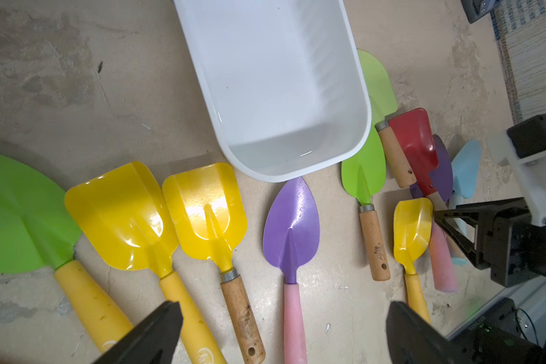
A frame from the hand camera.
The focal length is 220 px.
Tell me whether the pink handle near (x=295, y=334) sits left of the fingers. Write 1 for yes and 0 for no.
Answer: 0
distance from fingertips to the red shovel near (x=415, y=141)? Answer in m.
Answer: About 0.320 m
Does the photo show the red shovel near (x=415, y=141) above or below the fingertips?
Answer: Above
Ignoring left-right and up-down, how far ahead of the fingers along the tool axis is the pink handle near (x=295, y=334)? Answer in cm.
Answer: About 8.1 cm
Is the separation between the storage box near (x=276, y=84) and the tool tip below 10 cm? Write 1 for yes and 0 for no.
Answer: 0
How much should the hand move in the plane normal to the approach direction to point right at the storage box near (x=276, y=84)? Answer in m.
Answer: Left by 0.010 m and up by 0.075 m
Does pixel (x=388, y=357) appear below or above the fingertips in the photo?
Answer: Below
